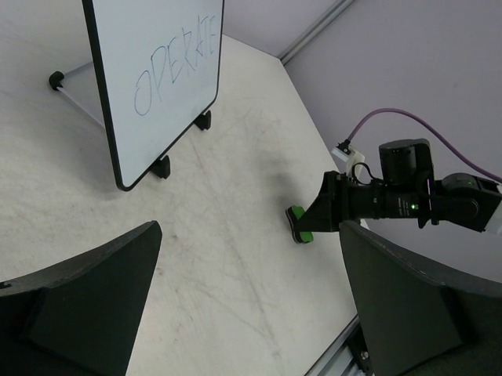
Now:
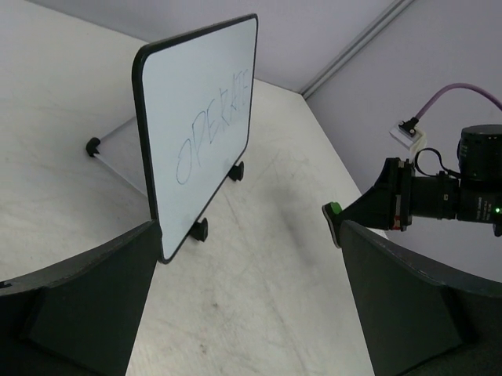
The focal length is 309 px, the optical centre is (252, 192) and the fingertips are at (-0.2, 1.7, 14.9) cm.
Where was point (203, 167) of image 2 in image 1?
[165, 103]
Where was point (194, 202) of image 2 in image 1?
[155, 137]
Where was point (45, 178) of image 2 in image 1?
[5, 103]
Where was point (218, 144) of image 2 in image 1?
[182, 86]
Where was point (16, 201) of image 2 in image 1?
out of view
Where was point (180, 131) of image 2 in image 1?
[137, 61]
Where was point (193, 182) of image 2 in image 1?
[154, 116]
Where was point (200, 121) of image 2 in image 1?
[160, 56]
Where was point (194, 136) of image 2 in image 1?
[154, 70]
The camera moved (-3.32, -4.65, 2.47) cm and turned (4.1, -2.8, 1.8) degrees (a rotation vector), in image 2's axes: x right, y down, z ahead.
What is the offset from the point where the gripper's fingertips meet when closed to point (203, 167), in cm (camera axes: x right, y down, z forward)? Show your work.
Same point in image 1: (165, 103)
Lens distortion: small
Corrected for the turn = (165, 103) rotated by (-4.1, 2.8, -1.8) degrees = (180, 130)
Shift in y = 130 - 167 = -37 px
Pixels from centre = 130 - 192 = -62 px
Depth = (focal length * move down - pixels from centre * move ahead) / shift = (309 * (-4.65) - (-62) * 2.47) / (-37) = (-1436.85 - (-153.14)) / (-37) = -1283.71 / (-37) = 34.7 cm
Right of the camera = (x - centre x) * depth / focal length = (203 - 252) * 34.7 / 309 = -5.5 cm
Down from the camera = (y - centre y) * depth / focal length = (167 - 192) * 34.7 / 309 = -2.8 cm
Offset = (right, down, depth) - fingertips = (-5.5, -2.8, 34.7) - (-0.2, 1.7, 14.9) = (-5.3, -4.5, 19.8) cm
Would the fingertips close on that exact spot? no
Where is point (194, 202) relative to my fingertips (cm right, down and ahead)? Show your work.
Same point in image 1: (155, 137)
Lens distortion: small
Corrected for the turn = (155, 137) rotated by (-4.1, 2.8, -1.8) degrees = (171, 163)
Shift in y = 163 - 202 = -39 px
Pixels from centre = 163 - 192 = -29 px
Depth = (focal length * move down - pixels from centre * move ahead) / shift = (309 * (-4.65) - (-29) * 2.47) / (-39) = (-1436.85 - (-71.63)) / (-39) = -1365.22 / (-39) = 35.0 cm
Right of the camera = (x - centre x) * depth / focal length = (194 - 252) * 35.0 / 309 = -6.6 cm
Down from the camera = (y - centre y) * depth / focal length = (202 - 192) * 35.0 / 309 = 1.1 cm
Offset = (right, down, depth) - fingertips = (-6.6, 1.1, 35.0) - (-0.2, 1.7, 14.9) = (-6.4, -0.6, 20.1) cm
Would the fingertips close on that exact spot? no
